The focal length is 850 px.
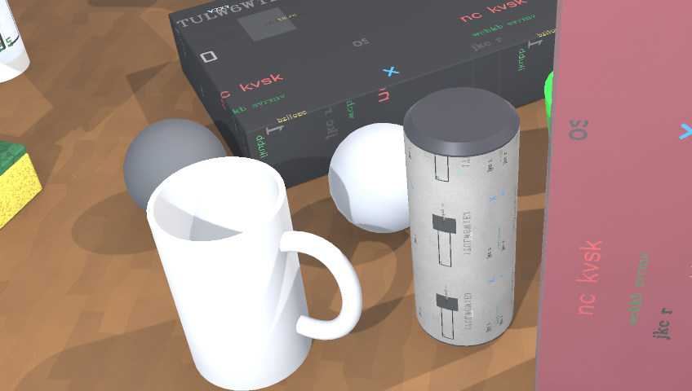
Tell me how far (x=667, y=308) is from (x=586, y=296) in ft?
0.102

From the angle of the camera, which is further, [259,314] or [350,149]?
[350,149]

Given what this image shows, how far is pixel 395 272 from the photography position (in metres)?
0.504

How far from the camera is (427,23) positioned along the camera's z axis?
62.3 centimetres

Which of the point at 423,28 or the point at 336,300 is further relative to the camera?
the point at 423,28

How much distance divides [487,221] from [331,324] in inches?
3.82

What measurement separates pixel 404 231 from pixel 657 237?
23.4 centimetres

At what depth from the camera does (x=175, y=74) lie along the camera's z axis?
0.711 meters

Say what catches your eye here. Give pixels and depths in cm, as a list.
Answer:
- ball (371,178): 48.8 cm
- box (351,66): 58.6 cm
- mug (243,272): 39.6 cm
- can (463,213): 39.1 cm

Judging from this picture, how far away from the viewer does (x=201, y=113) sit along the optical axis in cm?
66.0

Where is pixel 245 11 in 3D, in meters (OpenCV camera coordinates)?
(-0.079, -0.144, 0.667)

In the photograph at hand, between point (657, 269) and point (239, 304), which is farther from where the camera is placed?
point (239, 304)

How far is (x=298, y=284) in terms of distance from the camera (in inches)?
17.08

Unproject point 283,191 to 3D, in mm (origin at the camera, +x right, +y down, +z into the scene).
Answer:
(-30, -2, 407)

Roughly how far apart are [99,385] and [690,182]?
0.320 m

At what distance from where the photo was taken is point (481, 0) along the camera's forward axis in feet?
2.108

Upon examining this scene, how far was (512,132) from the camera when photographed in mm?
378

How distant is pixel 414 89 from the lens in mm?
573
